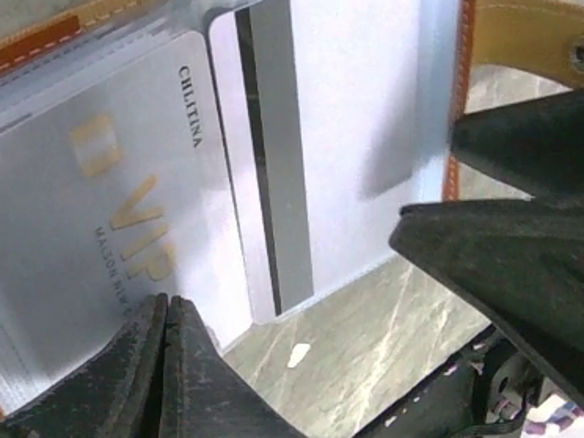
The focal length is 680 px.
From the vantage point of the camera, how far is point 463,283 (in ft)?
0.538

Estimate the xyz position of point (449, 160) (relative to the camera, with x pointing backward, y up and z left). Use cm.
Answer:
(-19.9, 1.6, -4.3)

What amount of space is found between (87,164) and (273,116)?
44mm

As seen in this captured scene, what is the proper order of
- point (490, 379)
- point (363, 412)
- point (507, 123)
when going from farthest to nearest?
point (490, 379) → point (363, 412) → point (507, 123)

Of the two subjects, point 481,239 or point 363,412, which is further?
point 363,412

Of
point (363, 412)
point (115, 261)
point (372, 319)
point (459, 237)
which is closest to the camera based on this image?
point (115, 261)

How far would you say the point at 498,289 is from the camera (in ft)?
0.524

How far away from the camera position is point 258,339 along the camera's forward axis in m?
0.206

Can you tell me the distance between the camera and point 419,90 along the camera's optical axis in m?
0.170

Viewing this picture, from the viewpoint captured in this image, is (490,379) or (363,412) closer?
(363,412)

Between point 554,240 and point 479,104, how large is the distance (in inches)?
3.63

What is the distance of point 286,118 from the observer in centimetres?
14.9

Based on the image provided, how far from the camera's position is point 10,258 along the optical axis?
0.387ft

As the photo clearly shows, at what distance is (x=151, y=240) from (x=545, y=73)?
112mm

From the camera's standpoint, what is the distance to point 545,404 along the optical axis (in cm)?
42.1

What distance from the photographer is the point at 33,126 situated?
11.0 cm

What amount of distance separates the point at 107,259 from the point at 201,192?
0.97 inches

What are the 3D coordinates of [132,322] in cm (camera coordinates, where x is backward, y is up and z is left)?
(-12.1, -1.9, 2.9)

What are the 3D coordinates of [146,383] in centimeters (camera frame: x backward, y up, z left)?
(-9.2, -2.3, 2.0)

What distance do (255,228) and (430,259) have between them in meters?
0.042

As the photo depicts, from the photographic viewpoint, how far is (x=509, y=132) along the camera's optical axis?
18.7cm

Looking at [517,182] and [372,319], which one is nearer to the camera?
[517,182]

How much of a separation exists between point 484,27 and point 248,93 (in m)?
0.078
